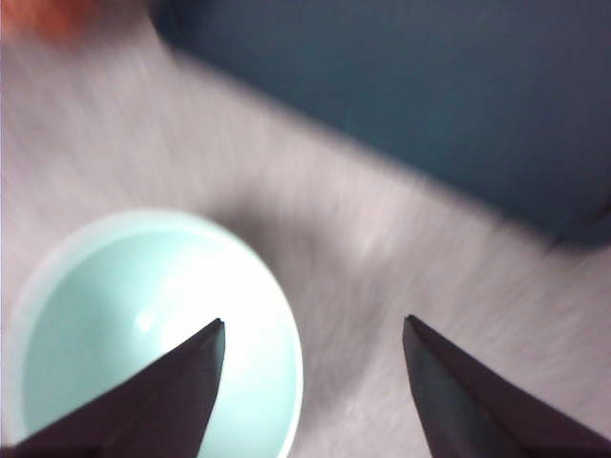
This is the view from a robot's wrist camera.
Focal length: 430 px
Operator: Sideways adjustment for the bowl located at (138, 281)? No need to be exact. Say it as you would aloud.
Robot: left by eight centimetres
Operator: After going 10 centimetres forward, am I still short of the bowl? Reply YES or NO.
Robot: NO
